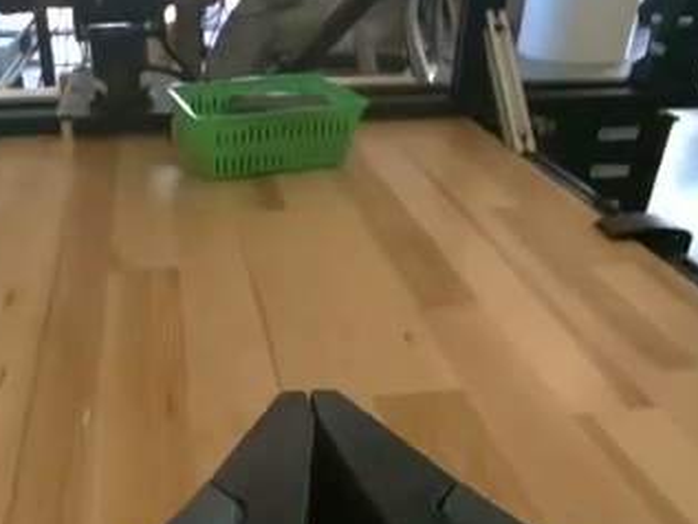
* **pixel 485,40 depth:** 73.4 centimeters
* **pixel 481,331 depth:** 41.3 centimeters
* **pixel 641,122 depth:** 82.5 centimeters
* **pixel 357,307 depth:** 42.5 centimeters
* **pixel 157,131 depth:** 70.4 centimeters
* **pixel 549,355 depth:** 39.5 centimeters
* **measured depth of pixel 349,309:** 42.5 centimeters
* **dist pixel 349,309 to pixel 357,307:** 0.5 centimeters
